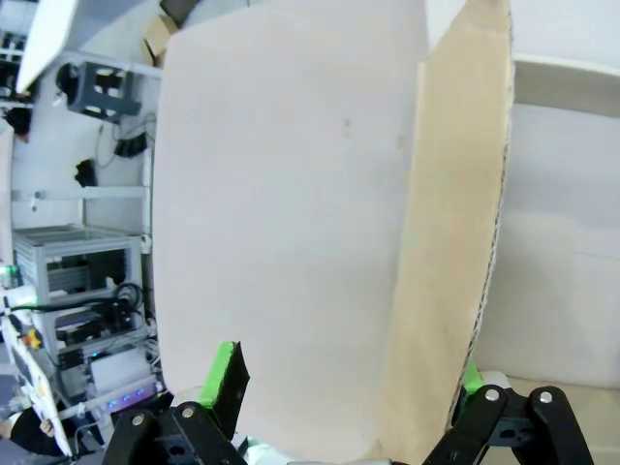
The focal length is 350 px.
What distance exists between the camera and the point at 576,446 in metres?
0.061

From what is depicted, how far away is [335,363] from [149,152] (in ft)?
5.858

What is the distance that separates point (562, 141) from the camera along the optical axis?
0.237m

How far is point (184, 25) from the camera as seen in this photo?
5.427 feet

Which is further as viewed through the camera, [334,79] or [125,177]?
[125,177]

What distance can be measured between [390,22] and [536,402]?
34.4 cm

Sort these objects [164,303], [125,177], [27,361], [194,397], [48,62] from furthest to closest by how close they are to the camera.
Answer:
1. [125,177]
2. [27,361]
3. [48,62]
4. [164,303]
5. [194,397]

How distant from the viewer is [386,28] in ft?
0.999

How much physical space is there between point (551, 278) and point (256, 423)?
413 mm

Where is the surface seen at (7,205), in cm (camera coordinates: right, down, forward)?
(-119.7, -12.7, 101.2)

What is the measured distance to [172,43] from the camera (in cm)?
46.0

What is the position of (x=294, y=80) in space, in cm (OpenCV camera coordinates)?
(-1.8, -17.3, 36.2)

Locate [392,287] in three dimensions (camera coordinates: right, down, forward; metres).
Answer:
(0.080, 0.048, 0.332)

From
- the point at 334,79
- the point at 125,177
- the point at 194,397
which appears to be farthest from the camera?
the point at 125,177

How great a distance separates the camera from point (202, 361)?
0.484 metres

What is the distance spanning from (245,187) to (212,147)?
7.7 centimetres

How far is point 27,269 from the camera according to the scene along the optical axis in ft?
4.345

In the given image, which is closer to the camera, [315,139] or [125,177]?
[315,139]

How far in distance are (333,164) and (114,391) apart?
2014mm

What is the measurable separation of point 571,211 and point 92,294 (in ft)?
6.173

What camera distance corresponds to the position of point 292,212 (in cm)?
38.0

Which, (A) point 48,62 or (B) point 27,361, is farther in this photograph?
(B) point 27,361

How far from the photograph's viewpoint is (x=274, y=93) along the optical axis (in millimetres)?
376
